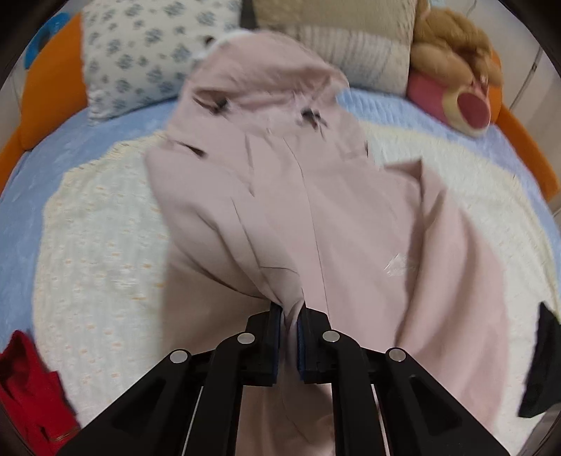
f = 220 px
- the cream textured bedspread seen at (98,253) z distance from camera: 17.7 centimetres
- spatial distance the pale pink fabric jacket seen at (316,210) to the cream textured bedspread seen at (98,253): 24.3 centimetres
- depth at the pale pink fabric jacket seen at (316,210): 19.7 centimetres
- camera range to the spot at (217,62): 21.9 centimetres
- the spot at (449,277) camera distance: 15.6 centimetres
